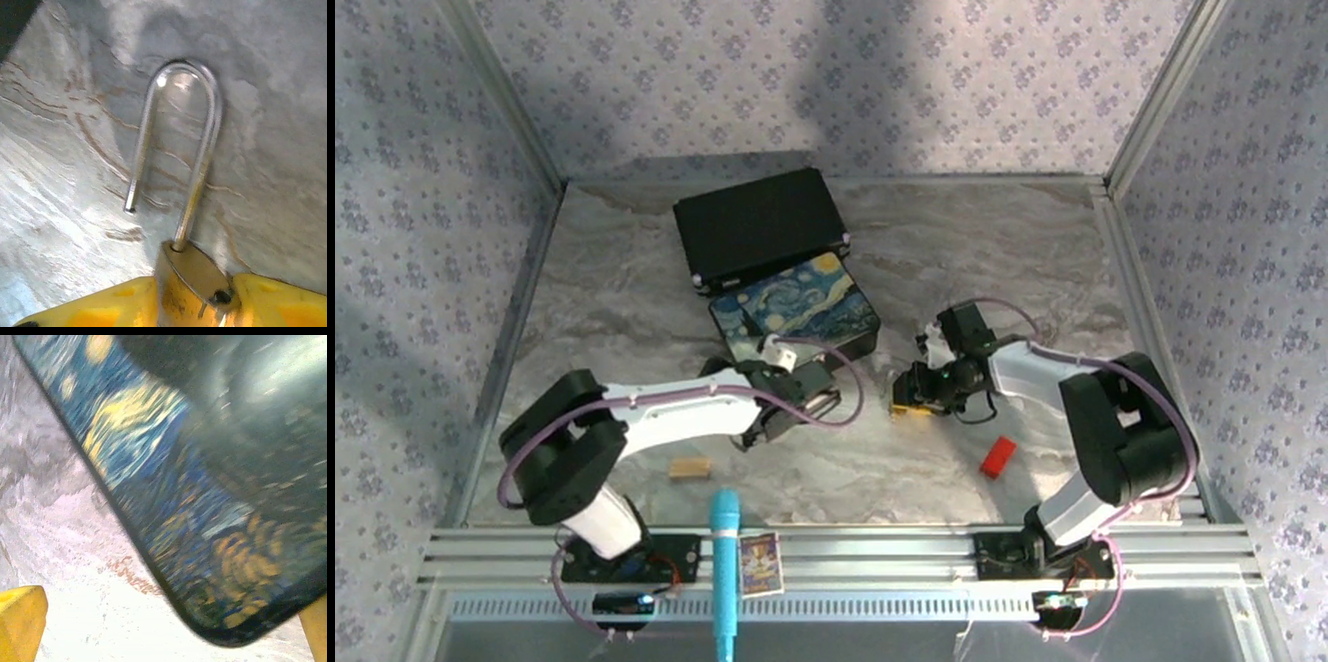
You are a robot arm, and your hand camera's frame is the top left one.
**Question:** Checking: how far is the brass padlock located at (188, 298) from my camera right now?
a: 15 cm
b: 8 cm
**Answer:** b

